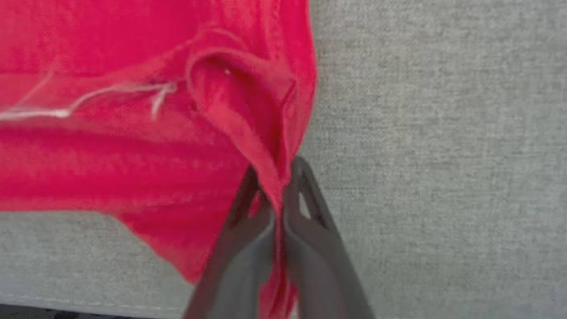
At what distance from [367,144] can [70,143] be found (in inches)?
3.70

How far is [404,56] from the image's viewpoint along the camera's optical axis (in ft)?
0.370

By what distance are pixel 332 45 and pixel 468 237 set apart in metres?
0.071

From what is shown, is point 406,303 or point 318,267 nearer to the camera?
point 318,267

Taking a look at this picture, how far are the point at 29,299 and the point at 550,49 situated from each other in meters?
0.196

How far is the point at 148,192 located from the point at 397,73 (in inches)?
3.34

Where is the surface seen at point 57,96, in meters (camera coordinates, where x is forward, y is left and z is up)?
(0.116, 0.068, 0.019)

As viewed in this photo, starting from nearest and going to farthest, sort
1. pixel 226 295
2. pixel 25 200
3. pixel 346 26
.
pixel 226 295, pixel 346 26, pixel 25 200

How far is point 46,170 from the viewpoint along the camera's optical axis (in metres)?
0.129

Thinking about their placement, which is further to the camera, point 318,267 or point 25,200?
point 25,200

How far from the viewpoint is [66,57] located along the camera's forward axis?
11.5cm

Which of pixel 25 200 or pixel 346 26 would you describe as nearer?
pixel 346 26

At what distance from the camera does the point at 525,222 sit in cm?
12.4

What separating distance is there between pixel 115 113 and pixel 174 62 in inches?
0.99

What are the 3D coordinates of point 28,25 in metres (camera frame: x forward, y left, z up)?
(0.113, 0.077, 0.040)

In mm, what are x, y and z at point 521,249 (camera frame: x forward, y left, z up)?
(126, -72, -27)

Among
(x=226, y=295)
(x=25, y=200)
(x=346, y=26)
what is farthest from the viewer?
(x=25, y=200)

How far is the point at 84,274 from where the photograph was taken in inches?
5.76

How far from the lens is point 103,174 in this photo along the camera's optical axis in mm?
128

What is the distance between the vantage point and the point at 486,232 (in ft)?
0.411

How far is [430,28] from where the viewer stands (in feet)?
0.362

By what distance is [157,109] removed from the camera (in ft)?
0.381

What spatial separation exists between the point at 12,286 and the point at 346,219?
13.1cm
